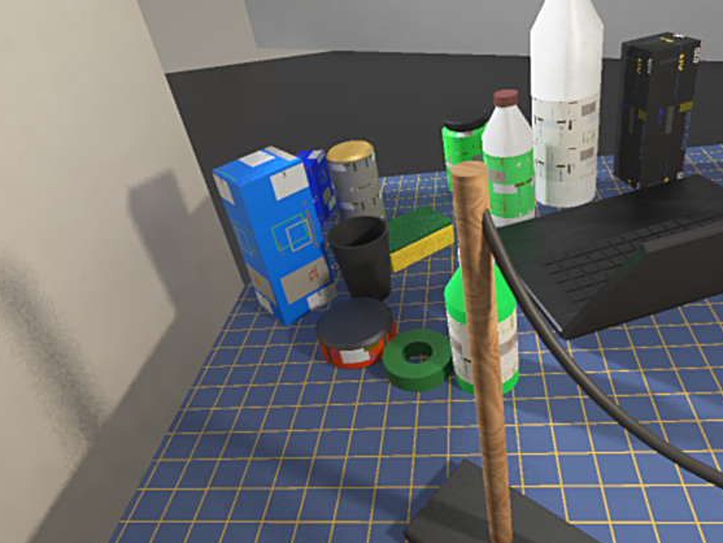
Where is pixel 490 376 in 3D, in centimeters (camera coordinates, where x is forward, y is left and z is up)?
(29.6, -6.9, -5.6)

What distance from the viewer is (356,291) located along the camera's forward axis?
66.3 centimetres

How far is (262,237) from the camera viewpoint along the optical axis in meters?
0.604

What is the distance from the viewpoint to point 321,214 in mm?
851

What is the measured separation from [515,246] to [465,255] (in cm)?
46.4

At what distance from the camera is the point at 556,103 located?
0.692 m

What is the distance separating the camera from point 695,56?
26.50 inches

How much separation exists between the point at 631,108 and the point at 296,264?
0.500 metres

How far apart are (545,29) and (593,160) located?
0.631ft

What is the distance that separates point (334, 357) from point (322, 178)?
358mm

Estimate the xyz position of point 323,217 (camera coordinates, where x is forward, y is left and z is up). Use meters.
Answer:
(0.860, 0.058, 0.084)

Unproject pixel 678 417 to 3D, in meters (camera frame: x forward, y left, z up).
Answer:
(0.462, -0.271, -0.125)

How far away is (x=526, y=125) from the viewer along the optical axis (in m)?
0.691

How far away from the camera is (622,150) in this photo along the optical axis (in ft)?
2.553

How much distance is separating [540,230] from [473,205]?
0.511 meters

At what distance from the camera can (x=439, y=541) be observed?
40.5cm

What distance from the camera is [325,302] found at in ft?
2.264
